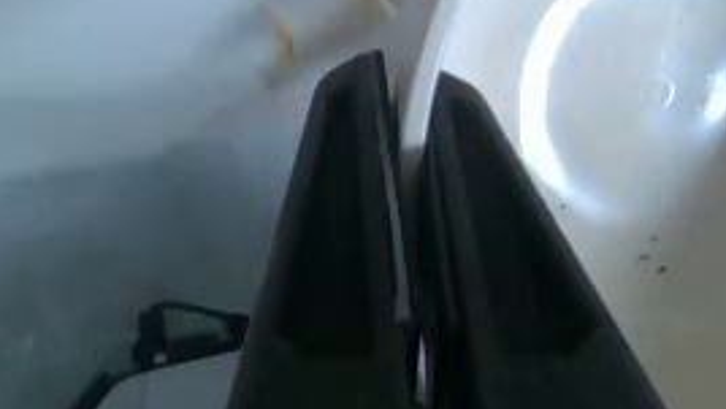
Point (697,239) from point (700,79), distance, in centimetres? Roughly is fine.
3 cm.

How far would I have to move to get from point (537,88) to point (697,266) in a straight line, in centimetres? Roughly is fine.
5 cm.

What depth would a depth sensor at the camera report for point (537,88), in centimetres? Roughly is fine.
16 cm.

